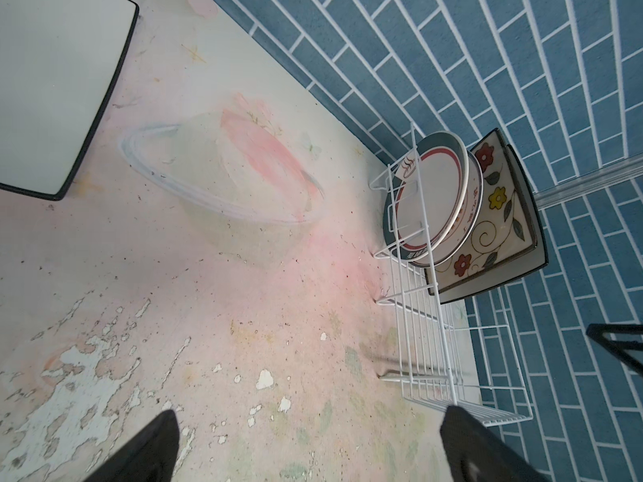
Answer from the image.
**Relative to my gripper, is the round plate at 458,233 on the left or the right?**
right

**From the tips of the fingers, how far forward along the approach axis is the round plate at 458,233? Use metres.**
0.306

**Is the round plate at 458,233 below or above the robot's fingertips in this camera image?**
above

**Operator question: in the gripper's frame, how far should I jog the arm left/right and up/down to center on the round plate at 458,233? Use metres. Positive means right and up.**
0.216, -0.061

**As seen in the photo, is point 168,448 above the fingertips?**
no

